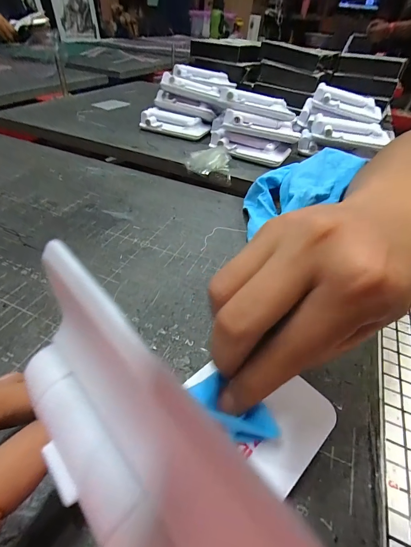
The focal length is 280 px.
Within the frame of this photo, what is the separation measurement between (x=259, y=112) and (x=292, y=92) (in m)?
0.200

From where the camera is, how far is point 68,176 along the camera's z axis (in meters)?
0.329

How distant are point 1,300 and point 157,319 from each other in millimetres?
107

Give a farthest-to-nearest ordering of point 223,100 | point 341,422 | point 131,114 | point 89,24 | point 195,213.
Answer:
point 89,24 > point 131,114 > point 223,100 > point 195,213 > point 341,422

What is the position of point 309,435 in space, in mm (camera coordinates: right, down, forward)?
(50, 77, 136)

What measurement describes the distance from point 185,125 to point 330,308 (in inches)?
16.71

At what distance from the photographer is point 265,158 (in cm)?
37.9

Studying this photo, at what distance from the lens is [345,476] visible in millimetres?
131

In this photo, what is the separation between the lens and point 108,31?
2.189 m

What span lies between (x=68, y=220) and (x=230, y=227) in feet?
0.498

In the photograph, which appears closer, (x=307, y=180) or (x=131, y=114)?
(x=307, y=180)

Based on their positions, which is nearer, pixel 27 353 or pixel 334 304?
pixel 334 304

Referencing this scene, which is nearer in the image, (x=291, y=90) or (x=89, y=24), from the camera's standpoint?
(x=291, y=90)

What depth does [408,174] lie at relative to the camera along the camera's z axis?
0.709 feet

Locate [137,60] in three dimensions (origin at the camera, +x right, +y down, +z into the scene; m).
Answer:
(-0.242, -0.762, 1.014)

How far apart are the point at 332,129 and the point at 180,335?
37.9cm

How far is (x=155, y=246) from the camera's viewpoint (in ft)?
0.807

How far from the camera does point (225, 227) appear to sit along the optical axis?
27.4cm

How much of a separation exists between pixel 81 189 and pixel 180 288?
0.607 feet

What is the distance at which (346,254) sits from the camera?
0.106m

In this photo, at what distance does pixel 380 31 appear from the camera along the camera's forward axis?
5.795 ft

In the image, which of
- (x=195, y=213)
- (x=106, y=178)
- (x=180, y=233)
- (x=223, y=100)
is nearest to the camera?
(x=180, y=233)

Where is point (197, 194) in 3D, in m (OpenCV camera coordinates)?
(-0.009, -0.089, 0.321)
